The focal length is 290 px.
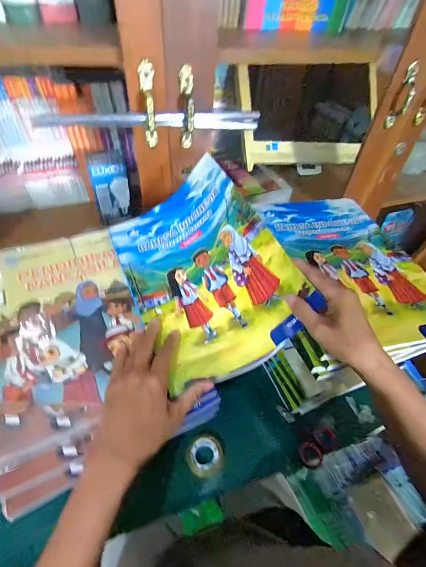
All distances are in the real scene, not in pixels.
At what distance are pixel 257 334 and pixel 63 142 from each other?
1.951 feet

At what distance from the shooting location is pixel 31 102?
567 mm

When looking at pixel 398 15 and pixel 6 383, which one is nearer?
pixel 6 383

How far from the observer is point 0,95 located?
21.40 inches

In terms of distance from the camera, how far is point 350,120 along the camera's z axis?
41.24 inches

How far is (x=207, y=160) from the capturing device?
0.441 metres

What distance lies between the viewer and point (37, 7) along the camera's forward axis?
18.78 inches

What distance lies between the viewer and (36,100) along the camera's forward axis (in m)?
0.567

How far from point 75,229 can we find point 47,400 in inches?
19.53

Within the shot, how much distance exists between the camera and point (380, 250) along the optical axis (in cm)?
43.8

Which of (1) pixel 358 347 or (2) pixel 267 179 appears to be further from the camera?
(2) pixel 267 179

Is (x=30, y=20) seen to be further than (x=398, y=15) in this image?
No

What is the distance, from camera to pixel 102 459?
9.83 inches

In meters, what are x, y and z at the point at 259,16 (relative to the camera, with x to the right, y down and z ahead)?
(0.089, -0.514, 0.566)

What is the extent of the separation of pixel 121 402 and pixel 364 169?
710 millimetres

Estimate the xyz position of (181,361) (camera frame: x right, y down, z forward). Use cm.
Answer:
(-3.5, 8.7, 32.7)

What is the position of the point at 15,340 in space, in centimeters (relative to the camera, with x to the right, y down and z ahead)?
(-22.7, 6.5, 33.9)

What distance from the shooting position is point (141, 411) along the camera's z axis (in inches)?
10.30

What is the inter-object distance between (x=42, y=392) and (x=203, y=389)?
0.547ft

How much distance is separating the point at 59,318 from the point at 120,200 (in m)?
0.359

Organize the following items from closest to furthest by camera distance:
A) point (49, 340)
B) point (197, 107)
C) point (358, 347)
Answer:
point (358, 347) → point (49, 340) → point (197, 107)

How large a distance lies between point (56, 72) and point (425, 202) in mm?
1166

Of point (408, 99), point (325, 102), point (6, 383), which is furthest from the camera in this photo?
point (325, 102)
